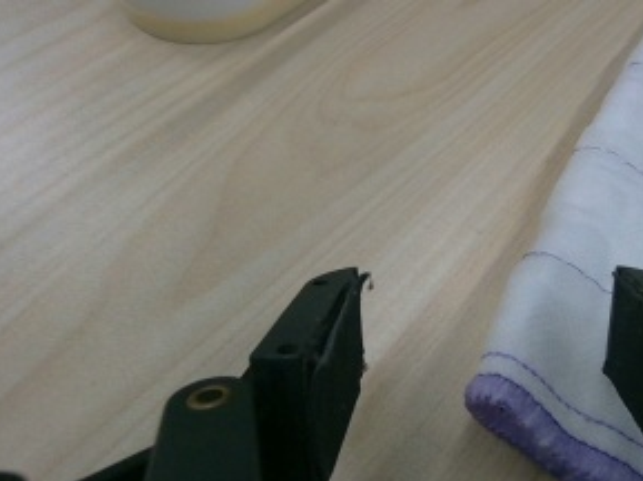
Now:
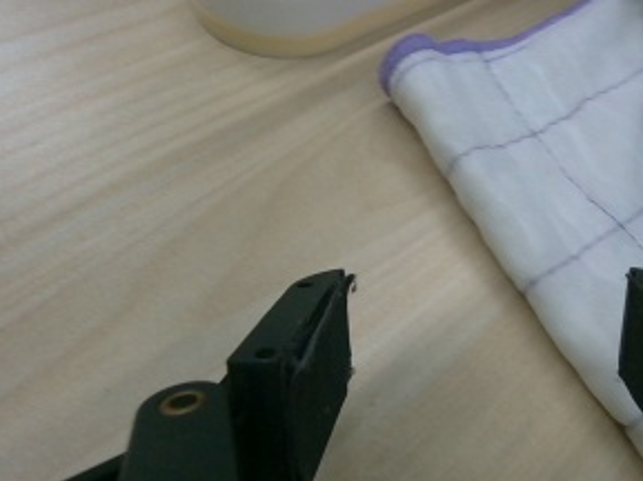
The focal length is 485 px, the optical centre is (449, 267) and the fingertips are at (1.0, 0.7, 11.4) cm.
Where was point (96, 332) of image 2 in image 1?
[75, 332]
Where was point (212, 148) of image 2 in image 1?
[162, 140]
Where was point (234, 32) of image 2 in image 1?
[166, 24]
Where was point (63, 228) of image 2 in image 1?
[27, 240]
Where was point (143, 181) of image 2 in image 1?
[99, 183]
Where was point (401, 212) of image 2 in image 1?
[357, 170]
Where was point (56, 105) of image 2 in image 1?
[4, 126]
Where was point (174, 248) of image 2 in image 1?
[138, 241]
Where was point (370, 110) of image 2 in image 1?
[314, 76]
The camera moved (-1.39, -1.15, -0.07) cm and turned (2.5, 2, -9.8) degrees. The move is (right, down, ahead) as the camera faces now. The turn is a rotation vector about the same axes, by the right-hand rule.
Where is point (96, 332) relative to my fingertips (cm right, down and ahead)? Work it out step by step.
Same point in image 1: (75, 332)
Lens distortion: small
Without the rotation = (75, 332) rotated by (-2.5, -2, 9.8) degrees = (38, 287)
Shift in x = 38 − 96 = -58 px
Pixels from centre = 38 − 449 = -411 px
Depth = (focal length × move right − pixels from centre × move ahead) / shift = (485 × (-1.39) − (-411) × (-0.07)) / (-58) = (-674.15 − 28.77) / (-58) = -702.92 / (-58) = 12.1 cm
Right of the camera = (x − centre x) × depth / focal length = (96 − 449) × 12.1 / 485 = -8.8 cm
Down from the camera = (y − centre y) × depth / focal length = (332 − 267) × 12.1 / 485 = 1.6 cm
From the fingertips = (right, down, depth) − fingertips = (-8.8, 1.6, 12.1) − (1.0, 0.7, 11.4) = (-9.8, 0.9, 0.7) cm
Between the fingers? no
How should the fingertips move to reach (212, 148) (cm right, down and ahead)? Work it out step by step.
Same point in image 1: (162, 140)
Lens distortion: small
Without the rotation = (162, 140) rotated by (-2.5, -2, 9.8) degrees = (167, 111)
Shift in x = 167 − 212 = -45 px
Pixels from centre = 167 − 449 = -282 px
Depth = (focal length × move right − pixels from centre × move ahead) / shift = (485 × (-1.39) − (-282) × (-0.07)) / (-45) = (-674.15 − 19.74) / (-45) = -693.89 / (-45) = 15.4 cm
Right of the camera = (x − centre x) × depth / focal length = (212 − 449) × 15.4 / 485 = -7.5 cm
Down from the camera = (y − centre y) × depth / focal length = (148 − 267) × 15.4 / 485 = -3.8 cm
From the fingertips = (right, down, depth) − fingertips = (-7.5, -3.8, 15.4) − (1.0, 0.7, 11.4) = (-8.5, -4.5, 4.0) cm
Between the fingers? no
